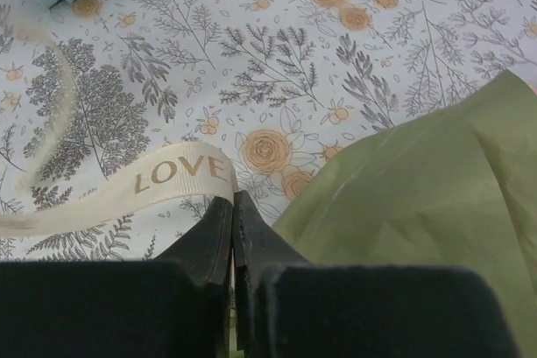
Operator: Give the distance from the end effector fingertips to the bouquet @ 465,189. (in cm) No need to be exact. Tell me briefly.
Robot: The bouquet @ 465,189 lies roughly 10 cm from the fingertips.
